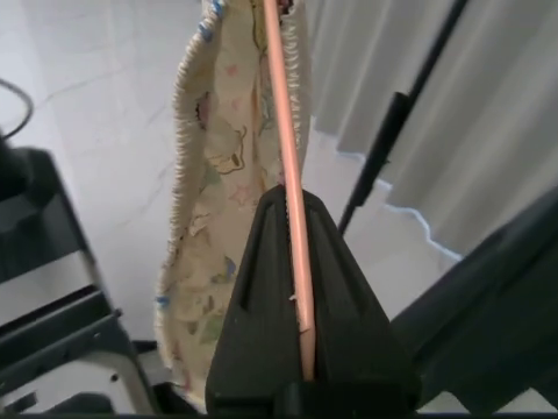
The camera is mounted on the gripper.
What's the difference between how far the spot at column 338, row 160 is and how far the spot at column 116, row 274 is from the camera?

Depth difference is 2.0 ft.

Distance from the spot at column 127, row 182 to the spot at column 464, row 370?

Just about 4.0 ft.

the depth at the spot at column 128, row 296?

Estimated at 3.6 ft.

Please report how much more distance separates the camera from the spot at column 26, row 35 than from the spot at column 464, row 370.

By about 4.2 ft.

Can you tell how far the spot at column 365, row 244 is from the camera?

The spot at column 365, row 244 sits about 4.7 ft away.

